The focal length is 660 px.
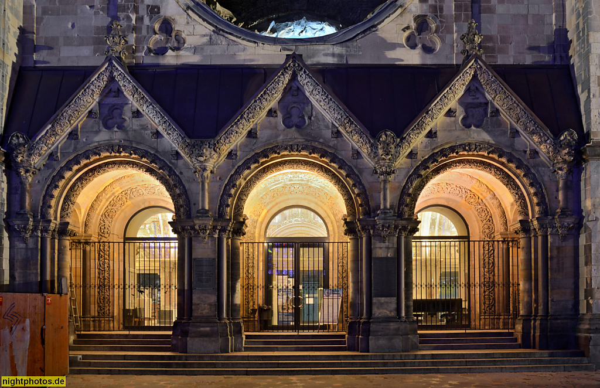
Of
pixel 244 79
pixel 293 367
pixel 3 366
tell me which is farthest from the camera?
pixel 244 79

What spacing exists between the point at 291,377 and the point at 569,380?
6207 millimetres

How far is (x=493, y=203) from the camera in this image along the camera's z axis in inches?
806

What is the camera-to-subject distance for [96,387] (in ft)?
45.2

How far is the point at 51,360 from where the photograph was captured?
14.0 metres

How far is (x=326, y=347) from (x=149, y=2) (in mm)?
11211

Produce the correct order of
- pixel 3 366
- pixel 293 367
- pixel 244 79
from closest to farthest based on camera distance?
pixel 3 366 → pixel 293 367 → pixel 244 79

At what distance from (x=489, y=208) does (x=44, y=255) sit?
43.6 feet

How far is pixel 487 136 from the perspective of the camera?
1773cm

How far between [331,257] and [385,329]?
6664 mm

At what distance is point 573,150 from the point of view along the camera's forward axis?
17.2 m

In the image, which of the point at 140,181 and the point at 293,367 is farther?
the point at 140,181

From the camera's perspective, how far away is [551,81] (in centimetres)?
1880

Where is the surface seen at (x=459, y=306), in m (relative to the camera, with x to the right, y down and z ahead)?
(5.21, 3.68, 21.42)

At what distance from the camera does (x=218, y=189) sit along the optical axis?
17.4 meters

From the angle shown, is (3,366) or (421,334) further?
(421,334)

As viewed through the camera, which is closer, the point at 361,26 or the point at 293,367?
the point at 293,367

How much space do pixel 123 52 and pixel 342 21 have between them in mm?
8584

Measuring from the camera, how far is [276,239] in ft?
77.4

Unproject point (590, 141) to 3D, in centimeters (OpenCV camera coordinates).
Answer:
(756, -136, 1705)

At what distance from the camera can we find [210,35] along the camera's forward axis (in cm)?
1938

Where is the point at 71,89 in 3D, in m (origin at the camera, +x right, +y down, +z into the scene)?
(-6.52, -2.98, 18.69)

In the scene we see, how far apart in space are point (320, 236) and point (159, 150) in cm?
991
